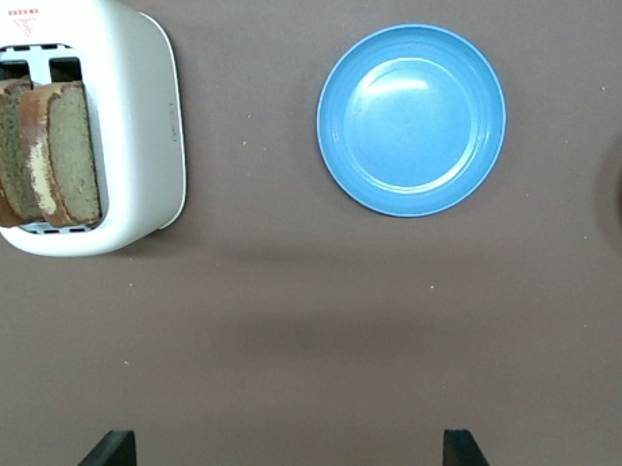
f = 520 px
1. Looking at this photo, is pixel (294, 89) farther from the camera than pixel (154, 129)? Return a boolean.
true
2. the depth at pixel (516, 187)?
about 57.8 centimetres
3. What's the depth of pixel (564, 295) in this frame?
about 60.1 centimetres
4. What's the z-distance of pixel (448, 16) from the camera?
about 54.4 centimetres
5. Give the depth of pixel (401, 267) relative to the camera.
about 60.0 centimetres
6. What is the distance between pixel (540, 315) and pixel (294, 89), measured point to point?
about 38.5 centimetres
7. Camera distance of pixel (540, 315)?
about 60.7 centimetres
